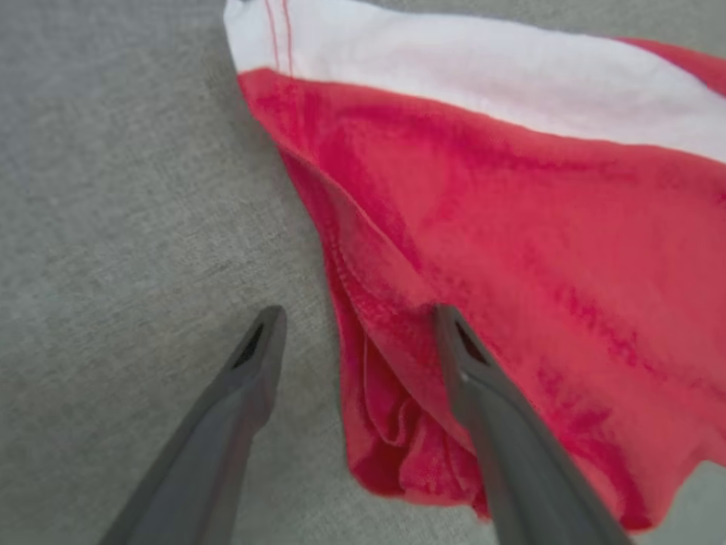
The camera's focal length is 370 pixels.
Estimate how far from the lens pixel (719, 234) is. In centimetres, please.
approx. 16.0 centimetres
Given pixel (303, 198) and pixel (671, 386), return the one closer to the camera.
pixel (303, 198)
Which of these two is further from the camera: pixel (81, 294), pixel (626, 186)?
pixel (626, 186)
